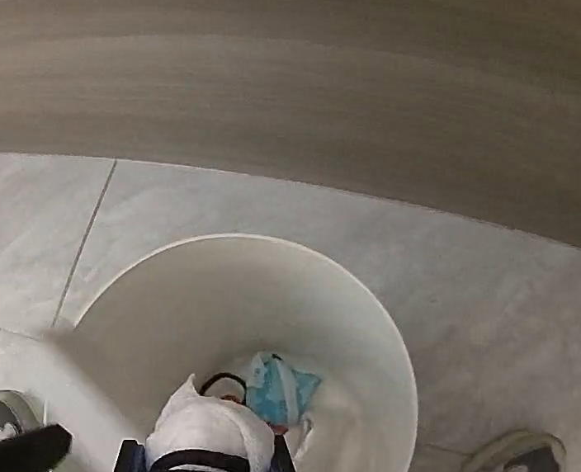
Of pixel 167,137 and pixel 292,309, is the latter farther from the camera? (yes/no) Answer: no
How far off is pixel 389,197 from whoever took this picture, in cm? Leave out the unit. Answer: 63.8
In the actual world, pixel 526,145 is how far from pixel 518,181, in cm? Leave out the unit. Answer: 6.4
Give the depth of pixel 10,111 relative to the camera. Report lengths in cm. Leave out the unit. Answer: 63.6
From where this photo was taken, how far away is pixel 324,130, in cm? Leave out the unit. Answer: 54.4
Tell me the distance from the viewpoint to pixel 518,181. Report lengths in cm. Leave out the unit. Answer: 51.4
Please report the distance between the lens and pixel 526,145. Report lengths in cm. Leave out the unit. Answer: 45.9
